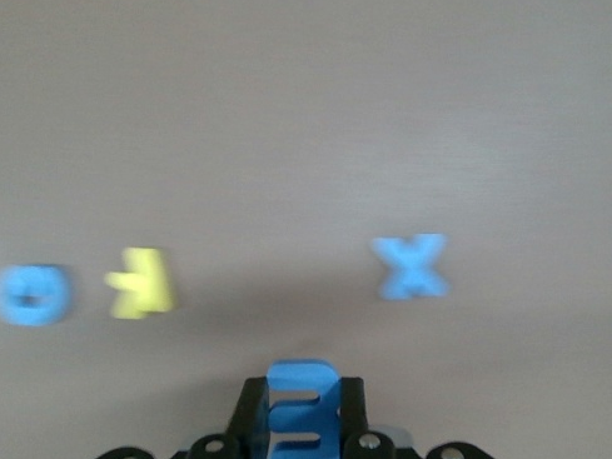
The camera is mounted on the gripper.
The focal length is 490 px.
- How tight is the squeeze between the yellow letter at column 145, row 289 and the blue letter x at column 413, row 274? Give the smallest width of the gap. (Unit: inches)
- 4.0 inches
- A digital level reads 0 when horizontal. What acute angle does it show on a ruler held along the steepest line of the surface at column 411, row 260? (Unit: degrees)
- 1°
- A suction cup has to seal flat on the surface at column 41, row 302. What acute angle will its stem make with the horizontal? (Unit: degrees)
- 88°
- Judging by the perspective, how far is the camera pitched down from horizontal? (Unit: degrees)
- 85°
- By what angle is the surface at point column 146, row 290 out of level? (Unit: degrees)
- 0°
